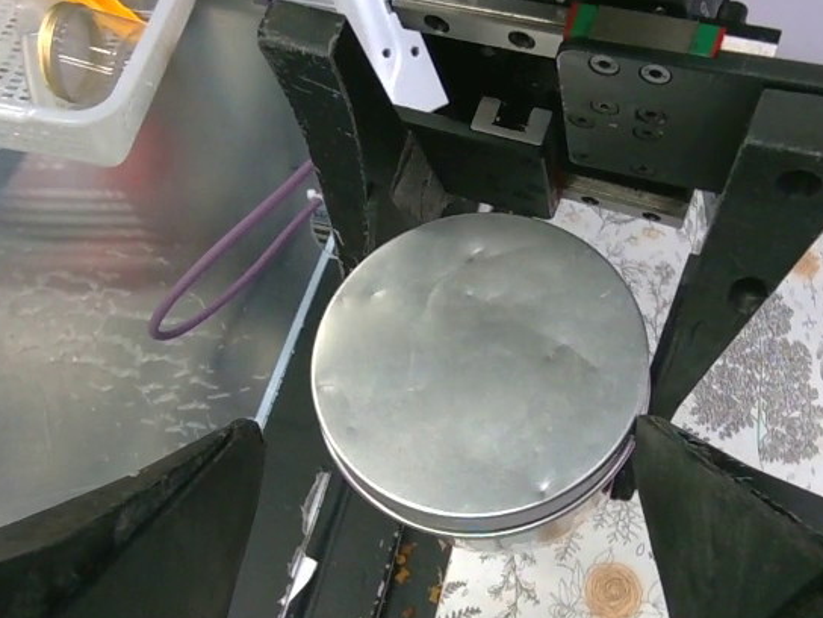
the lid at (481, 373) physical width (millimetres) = 80
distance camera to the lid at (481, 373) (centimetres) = 15.5
